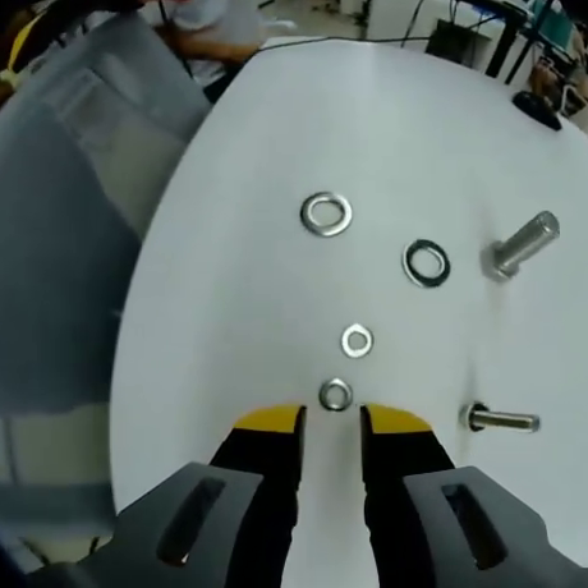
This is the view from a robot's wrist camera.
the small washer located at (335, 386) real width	0.7 inches
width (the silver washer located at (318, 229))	1.4 inches
